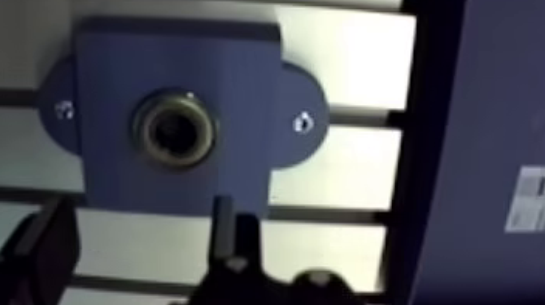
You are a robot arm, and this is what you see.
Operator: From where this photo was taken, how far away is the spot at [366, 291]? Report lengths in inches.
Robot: 11.5
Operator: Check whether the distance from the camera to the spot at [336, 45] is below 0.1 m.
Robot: No.
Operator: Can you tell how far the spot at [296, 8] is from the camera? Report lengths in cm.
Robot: 22.5
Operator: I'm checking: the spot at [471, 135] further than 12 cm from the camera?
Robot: Yes.
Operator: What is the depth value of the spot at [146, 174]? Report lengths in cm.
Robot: 22.8
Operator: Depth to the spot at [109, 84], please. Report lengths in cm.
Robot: 21.1
